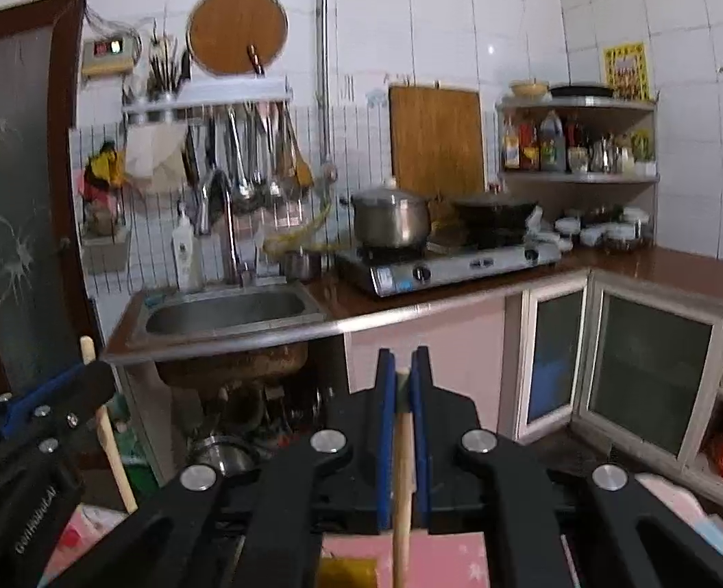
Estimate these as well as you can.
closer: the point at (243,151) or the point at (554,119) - The point at (243,151).
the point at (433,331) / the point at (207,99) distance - 3.4 ft.
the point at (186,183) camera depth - 4.2 ft.
